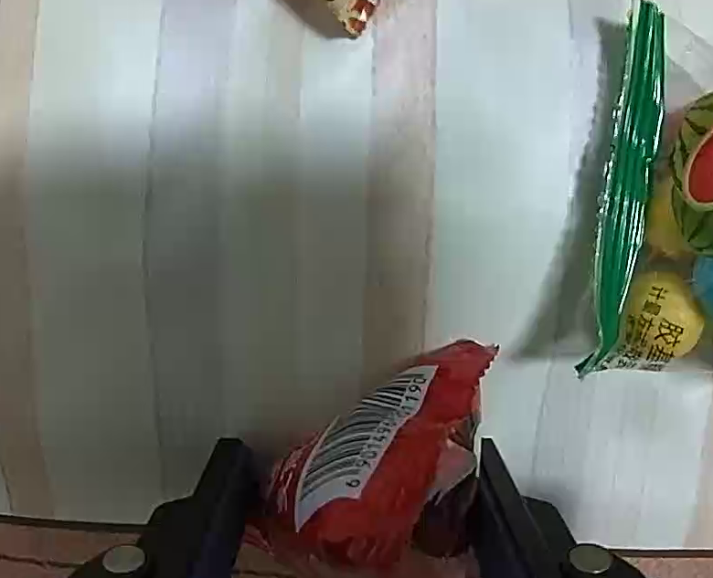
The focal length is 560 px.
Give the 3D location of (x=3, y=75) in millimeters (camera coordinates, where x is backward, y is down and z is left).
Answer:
(-106, -51, 83)

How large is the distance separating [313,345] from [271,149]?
0.040 m

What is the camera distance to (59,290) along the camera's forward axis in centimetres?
10.9

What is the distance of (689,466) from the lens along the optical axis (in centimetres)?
11.7

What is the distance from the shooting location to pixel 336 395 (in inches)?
4.37

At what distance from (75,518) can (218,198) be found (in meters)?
0.081

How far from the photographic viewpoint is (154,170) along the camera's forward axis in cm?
10.8

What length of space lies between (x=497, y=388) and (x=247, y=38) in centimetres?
9.0

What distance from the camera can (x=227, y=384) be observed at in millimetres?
110

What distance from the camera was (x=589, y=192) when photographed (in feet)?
0.366

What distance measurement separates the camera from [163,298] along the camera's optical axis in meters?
0.109

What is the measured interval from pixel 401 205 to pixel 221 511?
0.067 metres

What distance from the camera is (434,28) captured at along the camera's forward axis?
107 millimetres

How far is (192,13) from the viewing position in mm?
107

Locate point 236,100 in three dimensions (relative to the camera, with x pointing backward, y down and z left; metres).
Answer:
(-0.108, -0.038, 0.024)

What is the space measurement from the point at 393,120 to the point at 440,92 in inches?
0.45

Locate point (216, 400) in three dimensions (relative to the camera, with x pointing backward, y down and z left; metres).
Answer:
(-0.110, 0.023, 0.028)
